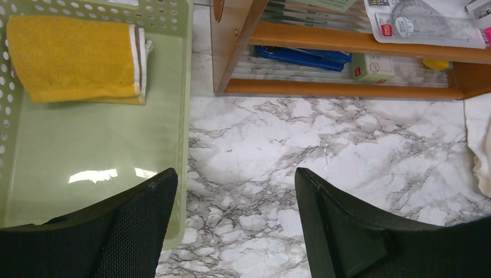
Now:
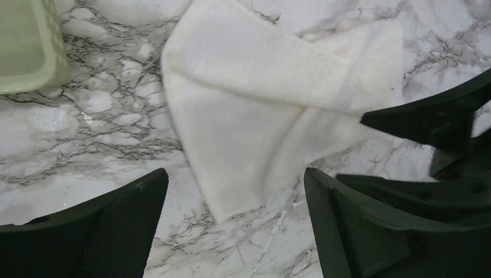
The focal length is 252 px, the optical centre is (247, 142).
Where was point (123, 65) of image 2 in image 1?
[209, 211]
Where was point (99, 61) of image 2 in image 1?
[195, 207]
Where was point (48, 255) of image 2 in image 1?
on the gripper
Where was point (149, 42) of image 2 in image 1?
[230, 195]
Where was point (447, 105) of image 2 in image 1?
moved
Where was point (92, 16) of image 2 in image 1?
[198, 177]
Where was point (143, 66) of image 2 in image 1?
[223, 212]
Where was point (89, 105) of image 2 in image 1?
[181, 238]
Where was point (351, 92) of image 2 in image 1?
hidden
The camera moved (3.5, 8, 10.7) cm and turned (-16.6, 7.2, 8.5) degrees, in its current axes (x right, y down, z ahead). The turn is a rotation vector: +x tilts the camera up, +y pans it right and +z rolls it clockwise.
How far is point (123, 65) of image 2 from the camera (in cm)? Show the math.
Match in image 1: (209, 211)
Lens distortion: small
Without the rotation = (209, 211) rotated by (16.6, -7.2, -8.5) degrees = (183, 144)
Shift in y = 144 − 65 = 79 px
Pixels from centre = 144 − 142 = 2 px
Depth = (focal length × move down − pixels from centre × move ahead) ÷ shift = (252 × 8 − 2 × 10.7) ÷ 79 = (2016 − 21.4) ÷ 79 = 1994.6 ÷ 79 = 25.2 cm
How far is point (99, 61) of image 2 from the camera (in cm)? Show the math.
Match in image 1: (195, 207)
Lens distortion: small
Without the rotation = (195, 207) rotated by (16.6, -7.2, -8.5) degrees = (168, 143)
Shift in y = 143 − 61 = 82 px
Pixels from centre = 143 − 142 = 1 px
Depth = (focal length × move down − pixels from centre × move ahead) ÷ shift = (252 × 8 − 1 × 10.7) ÷ 82 = (2016 − 10.7) ÷ 82 = 2005.3 ÷ 82 = 24.5 cm
